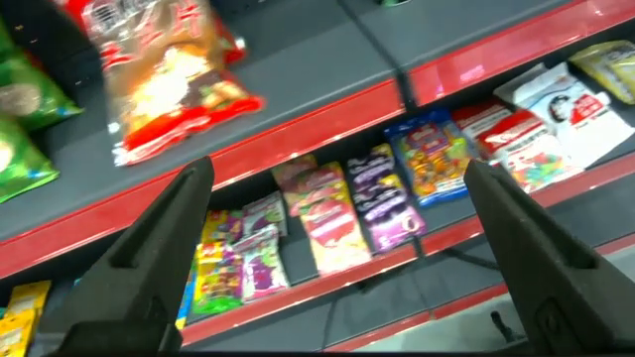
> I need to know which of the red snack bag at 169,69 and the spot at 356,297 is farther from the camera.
The spot at 356,297 is the more distant one.
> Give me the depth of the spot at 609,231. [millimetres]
Roughly 960 mm from the viewpoint.
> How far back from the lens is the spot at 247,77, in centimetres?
It's 43.1 cm away.
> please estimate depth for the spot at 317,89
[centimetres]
It's about 37.1 cm away.
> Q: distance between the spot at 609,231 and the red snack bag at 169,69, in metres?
Around 1.219 m, point to point.
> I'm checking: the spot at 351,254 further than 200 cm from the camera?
No
